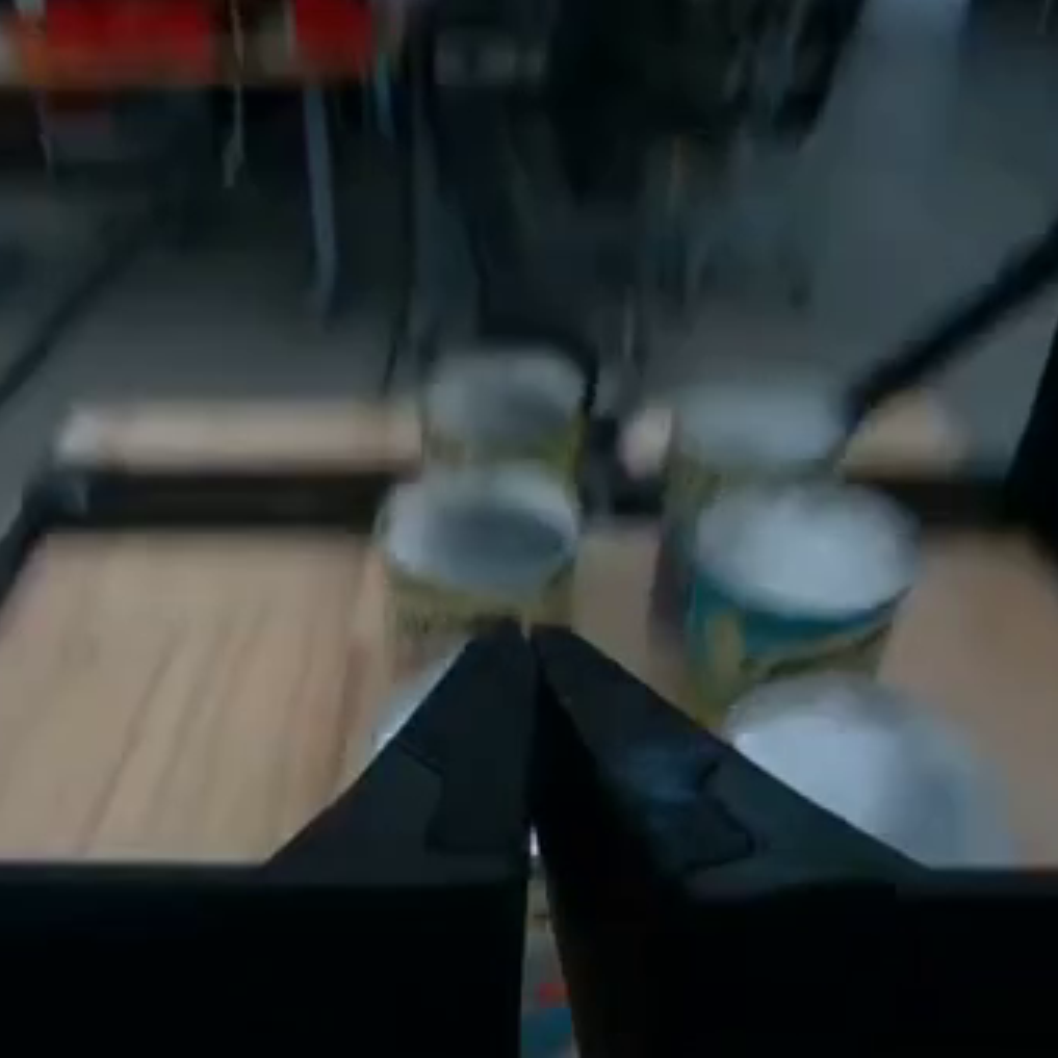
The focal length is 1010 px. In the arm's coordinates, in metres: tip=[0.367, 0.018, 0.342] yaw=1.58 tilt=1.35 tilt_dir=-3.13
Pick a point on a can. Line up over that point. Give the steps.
Can: at (803, 569)
Going straight down, the gripper lands: below the image
Error right in the image ≈ 0.092 m
Error up in the image ≈ 0.166 m
Image right, in the arm's axes = (cos(yaw), sin(yaw)) = (cos(1.58), sin(1.58)) = (-0.009, 1.000)
Image up, in the arm's axes = (-sin(yaw), cos(yaw)) = (-1.000, -0.009)
Move = error right × image right + error up × image up = 0.092 × (-0.009, 1.000) + 0.166 × (-1.000, -0.009) = (-0.167, 0.091) m
Goal = tip + move = (0.367, 0.018) + (-0.167, 0.091) = (0.200, 0.109) m
Distance to move = √((-0.167)² + 0.091²) = 0.190 m
Already lined up (within 0.02 m)? 0.190 ≥ 0.02, so no
